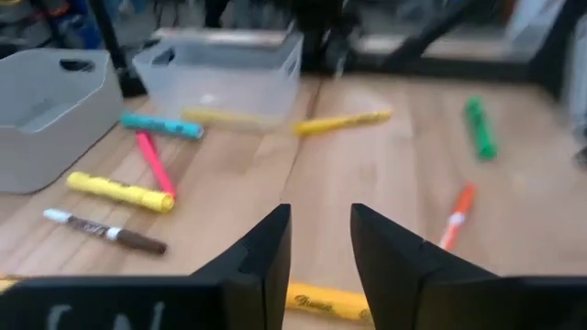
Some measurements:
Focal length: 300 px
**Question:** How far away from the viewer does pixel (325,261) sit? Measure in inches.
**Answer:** The camera is 9.6in from pixel (325,261).

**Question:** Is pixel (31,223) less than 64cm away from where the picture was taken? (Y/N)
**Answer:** Y.

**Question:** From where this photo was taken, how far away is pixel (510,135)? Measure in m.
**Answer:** That's 0.368m.

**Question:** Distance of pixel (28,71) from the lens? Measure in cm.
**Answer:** 40.5cm or so.

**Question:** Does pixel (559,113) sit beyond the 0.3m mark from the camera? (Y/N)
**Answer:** Y.

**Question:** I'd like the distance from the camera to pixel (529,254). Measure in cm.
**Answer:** About 24.5cm from the camera.

